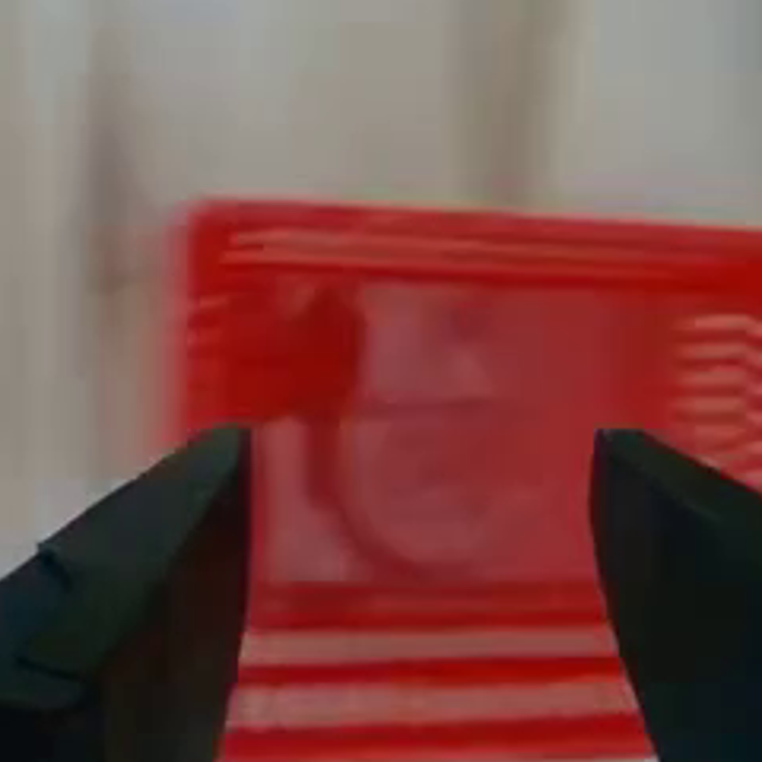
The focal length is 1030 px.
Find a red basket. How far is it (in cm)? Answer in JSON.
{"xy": [420, 341], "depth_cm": 26.7}
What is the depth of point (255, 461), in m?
0.261
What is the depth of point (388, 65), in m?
0.266
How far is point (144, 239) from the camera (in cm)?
25.6
